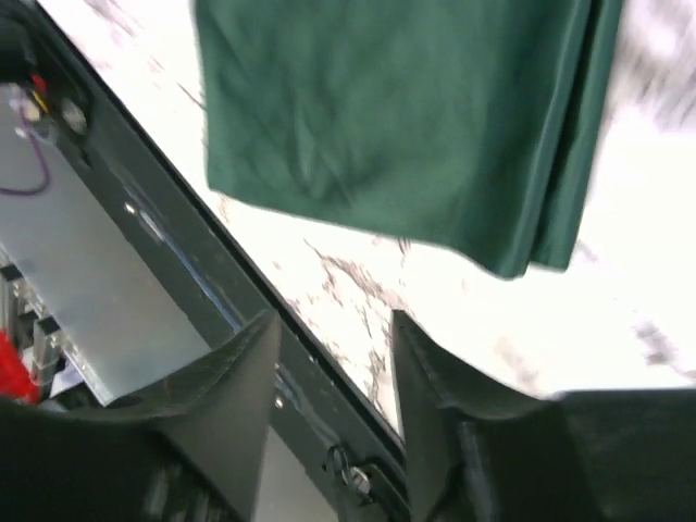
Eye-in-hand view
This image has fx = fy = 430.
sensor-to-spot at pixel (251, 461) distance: 11 cm
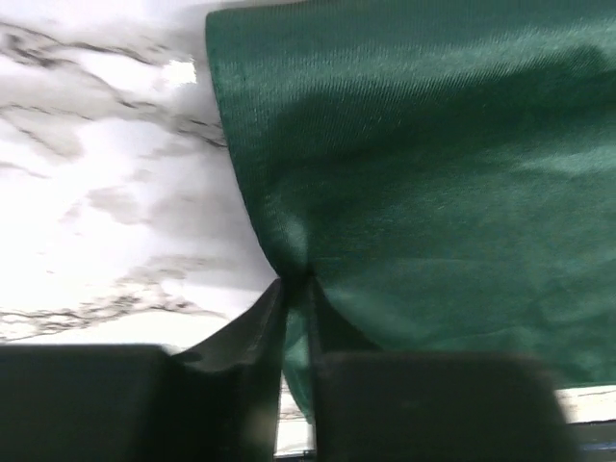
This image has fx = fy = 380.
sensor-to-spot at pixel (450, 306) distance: 17 cm
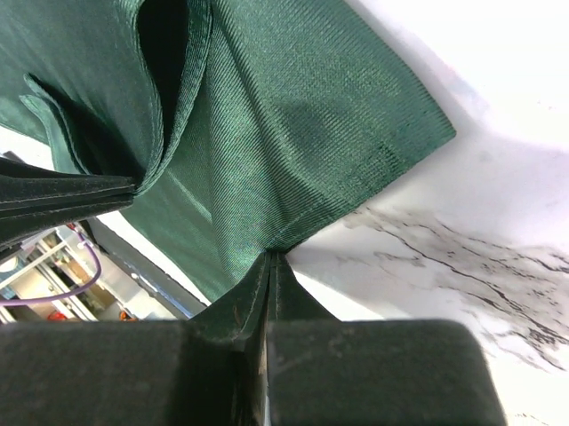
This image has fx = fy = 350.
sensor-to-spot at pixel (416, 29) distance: 6 cm
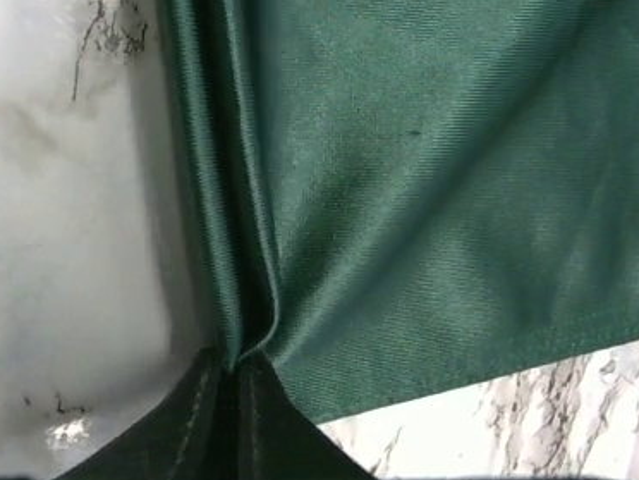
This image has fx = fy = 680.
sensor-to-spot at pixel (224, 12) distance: 13 cm
